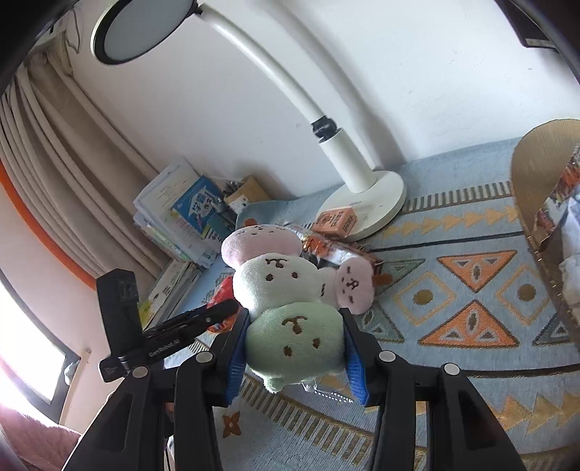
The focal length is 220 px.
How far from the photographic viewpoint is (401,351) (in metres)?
0.154

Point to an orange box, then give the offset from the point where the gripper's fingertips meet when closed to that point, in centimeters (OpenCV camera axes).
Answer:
(335, 221), offset (5.8, -8.4, 16.5)

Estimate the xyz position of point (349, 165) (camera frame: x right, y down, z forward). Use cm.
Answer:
(8.9, -14.2, 31.7)

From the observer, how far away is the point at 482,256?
0.147m

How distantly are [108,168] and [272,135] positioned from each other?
0.680 metres

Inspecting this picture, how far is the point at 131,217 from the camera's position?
685 mm

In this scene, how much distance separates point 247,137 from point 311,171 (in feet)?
0.563

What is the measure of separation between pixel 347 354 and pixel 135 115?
2.927 ft

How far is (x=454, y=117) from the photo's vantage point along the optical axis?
224 millimetres

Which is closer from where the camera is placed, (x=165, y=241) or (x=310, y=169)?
(x=310, y=169)

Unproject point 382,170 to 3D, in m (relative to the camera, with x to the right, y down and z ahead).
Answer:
(0.169, -0.161, 0.369)

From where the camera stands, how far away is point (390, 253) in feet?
0.775

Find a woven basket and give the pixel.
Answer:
(537, 203)

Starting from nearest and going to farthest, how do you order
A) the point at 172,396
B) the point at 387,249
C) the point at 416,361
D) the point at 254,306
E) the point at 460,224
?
the point at 172,396
the point at 254,306
the point at 416,361
the point at 460,224
the point at 387,249

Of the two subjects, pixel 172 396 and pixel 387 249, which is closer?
pixel 172 396

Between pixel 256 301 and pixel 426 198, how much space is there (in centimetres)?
25.9

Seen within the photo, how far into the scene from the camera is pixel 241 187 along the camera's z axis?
52.3cm

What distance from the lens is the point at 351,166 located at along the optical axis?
317mm

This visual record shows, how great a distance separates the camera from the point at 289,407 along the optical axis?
0.587ft
